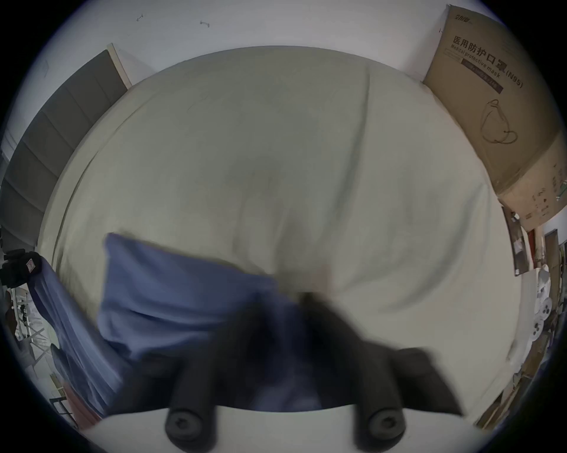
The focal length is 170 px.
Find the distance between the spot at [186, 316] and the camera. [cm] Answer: about 10.1 cm
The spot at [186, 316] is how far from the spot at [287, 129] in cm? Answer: about 19.9 cm
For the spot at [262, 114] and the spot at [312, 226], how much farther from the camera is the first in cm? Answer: about 5.1 cm
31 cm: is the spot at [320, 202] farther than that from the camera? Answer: no
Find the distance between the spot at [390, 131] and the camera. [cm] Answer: about 17.0 cm
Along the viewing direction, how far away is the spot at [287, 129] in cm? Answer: about 16.3 cm
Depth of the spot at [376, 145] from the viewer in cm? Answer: about 15.8 cm
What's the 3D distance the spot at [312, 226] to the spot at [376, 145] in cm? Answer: about 13.1 cm
